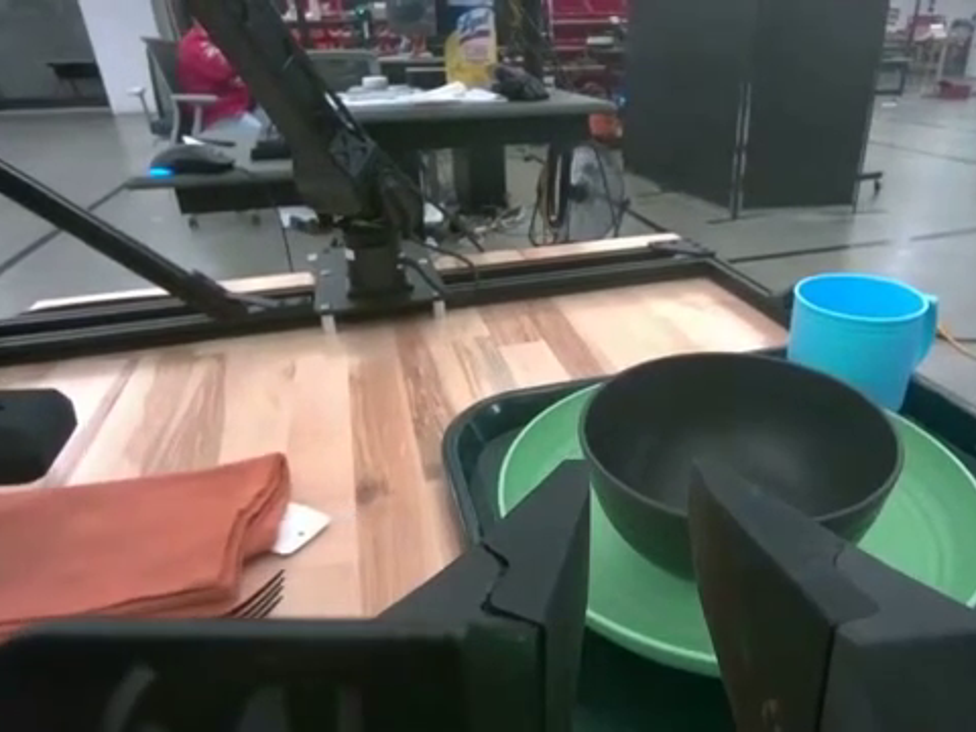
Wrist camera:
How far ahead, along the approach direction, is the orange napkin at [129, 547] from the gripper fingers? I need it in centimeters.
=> 20.0 cm
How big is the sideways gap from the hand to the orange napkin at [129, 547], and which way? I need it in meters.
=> 0.253 m left
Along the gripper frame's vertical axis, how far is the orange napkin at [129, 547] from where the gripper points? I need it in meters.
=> 0.160 m down
